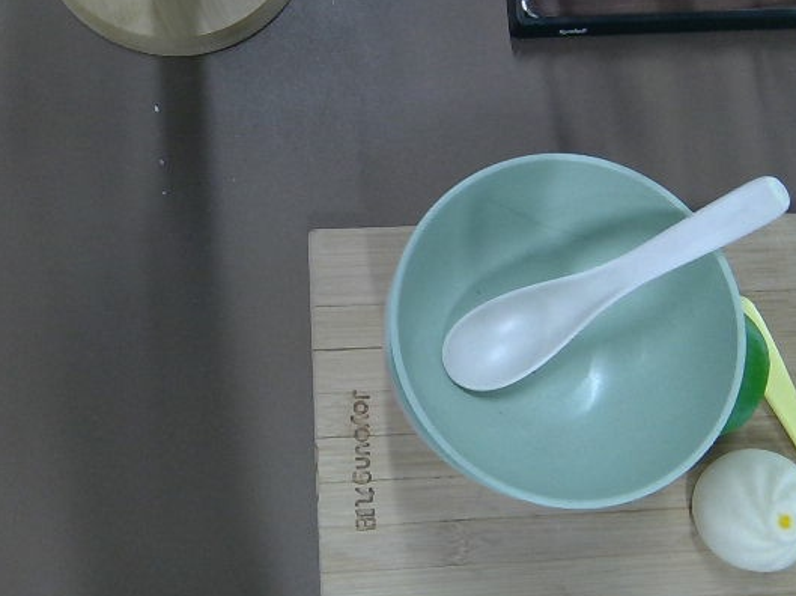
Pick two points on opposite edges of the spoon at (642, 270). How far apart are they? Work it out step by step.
Real span ~ 14.8 cm
Edge pixels: (446, 369), (789, 197)
Apparent span = sqrt((789 - 446)**2 + (369 - 197)**2) = 384 px
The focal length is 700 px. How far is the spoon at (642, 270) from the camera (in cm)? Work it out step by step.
Distance = focal length * real span / apparent span = 700 * 14.8 / 384 = 27.0 cm
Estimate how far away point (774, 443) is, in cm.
36.8
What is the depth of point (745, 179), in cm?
39.4
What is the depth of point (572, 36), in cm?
39.7
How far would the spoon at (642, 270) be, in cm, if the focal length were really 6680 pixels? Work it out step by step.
Distance = focal length * real span / apparent span = 6680 * 14.8 / 384 = 257.5 cm
